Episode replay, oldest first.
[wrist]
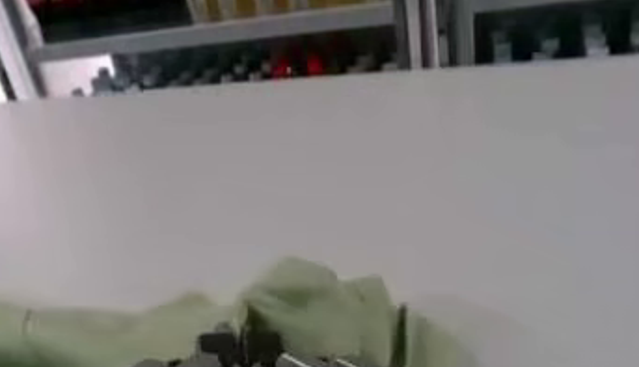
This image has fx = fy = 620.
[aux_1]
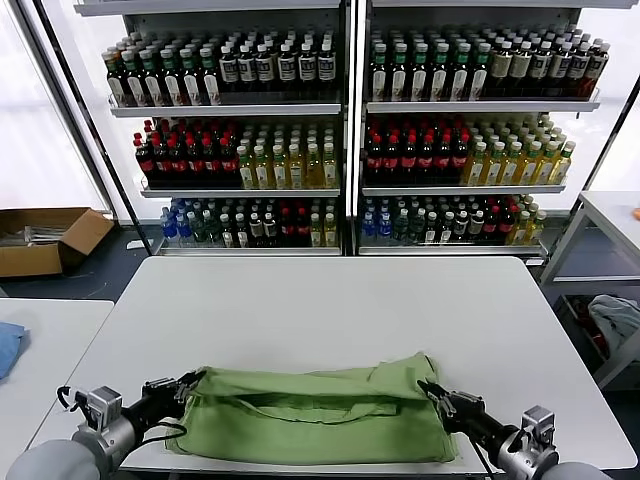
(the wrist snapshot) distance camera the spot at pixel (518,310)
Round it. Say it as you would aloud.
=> Thirty-two centimetres
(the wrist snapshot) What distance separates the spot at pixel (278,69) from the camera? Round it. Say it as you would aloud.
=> One hundred thirty-one centimetres
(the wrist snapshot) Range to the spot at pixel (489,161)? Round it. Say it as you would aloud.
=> Forty-five centimetres
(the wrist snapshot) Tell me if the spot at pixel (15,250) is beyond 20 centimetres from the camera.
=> Yes
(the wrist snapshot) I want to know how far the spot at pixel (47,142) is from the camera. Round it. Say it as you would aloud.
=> Sixty-five centimetres
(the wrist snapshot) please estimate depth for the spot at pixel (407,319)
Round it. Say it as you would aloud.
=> Thirty-one centimetres
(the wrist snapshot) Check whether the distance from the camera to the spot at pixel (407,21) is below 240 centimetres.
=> Yes
